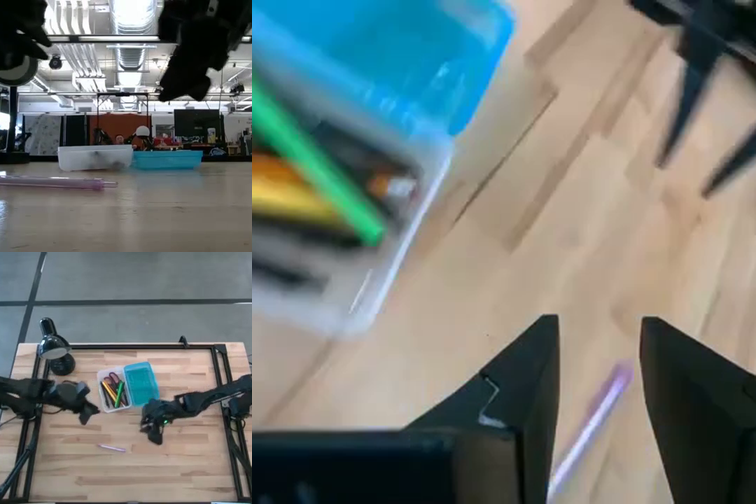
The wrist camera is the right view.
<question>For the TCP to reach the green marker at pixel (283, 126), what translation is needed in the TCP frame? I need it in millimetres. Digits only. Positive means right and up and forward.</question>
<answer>-159, 39, 154</answer>
